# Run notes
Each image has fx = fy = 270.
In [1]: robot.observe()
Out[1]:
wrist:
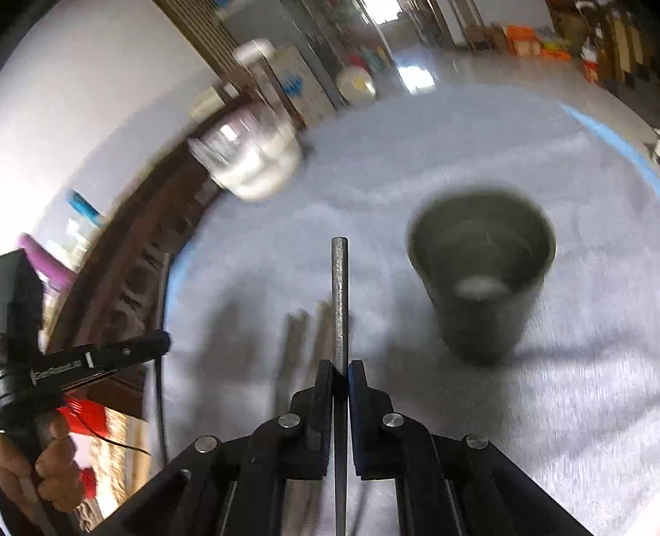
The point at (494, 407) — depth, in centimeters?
14 cm
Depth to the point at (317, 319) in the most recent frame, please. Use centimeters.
26 cm
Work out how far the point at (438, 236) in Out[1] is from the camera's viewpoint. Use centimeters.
15 cm
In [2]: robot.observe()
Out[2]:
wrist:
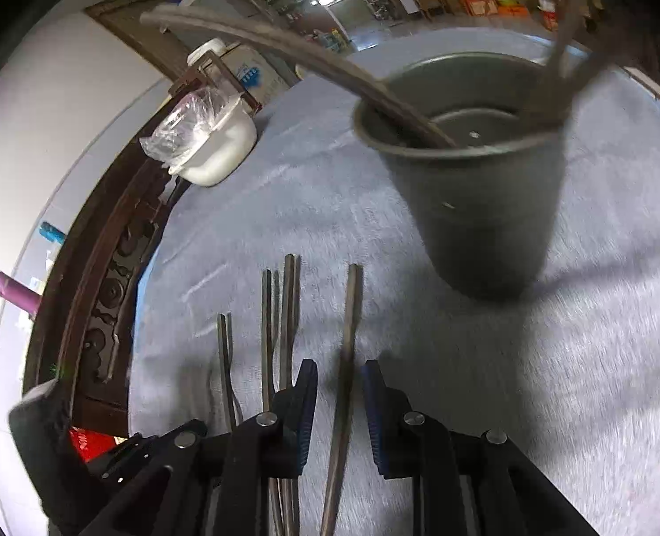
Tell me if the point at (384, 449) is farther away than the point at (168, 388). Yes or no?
No
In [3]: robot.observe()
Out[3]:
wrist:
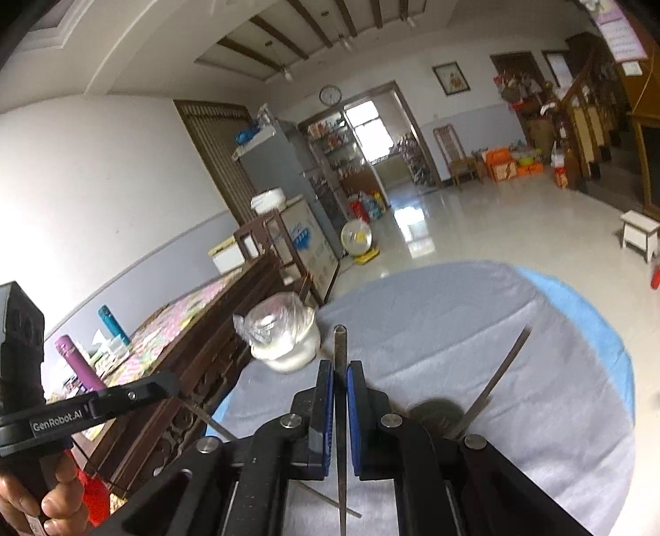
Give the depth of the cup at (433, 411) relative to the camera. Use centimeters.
27 cm
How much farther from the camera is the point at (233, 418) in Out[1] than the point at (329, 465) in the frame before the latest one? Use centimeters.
10 cm
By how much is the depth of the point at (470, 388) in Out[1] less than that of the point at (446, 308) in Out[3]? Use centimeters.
41 cm
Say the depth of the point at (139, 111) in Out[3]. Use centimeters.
172 cm
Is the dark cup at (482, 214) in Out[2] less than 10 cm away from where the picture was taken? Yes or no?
Yes
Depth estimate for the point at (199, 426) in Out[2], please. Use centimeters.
18 cm
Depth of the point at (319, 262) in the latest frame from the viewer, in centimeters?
253 cm
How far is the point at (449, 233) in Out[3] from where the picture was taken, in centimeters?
252 cm
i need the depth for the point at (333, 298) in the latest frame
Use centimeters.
238 cm
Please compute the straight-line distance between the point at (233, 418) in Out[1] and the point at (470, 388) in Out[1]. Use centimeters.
22 cm
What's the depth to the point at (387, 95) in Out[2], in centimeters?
9 cm
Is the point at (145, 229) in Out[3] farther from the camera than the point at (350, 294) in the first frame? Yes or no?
Yes
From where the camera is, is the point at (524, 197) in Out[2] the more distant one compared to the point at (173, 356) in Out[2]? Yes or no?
No
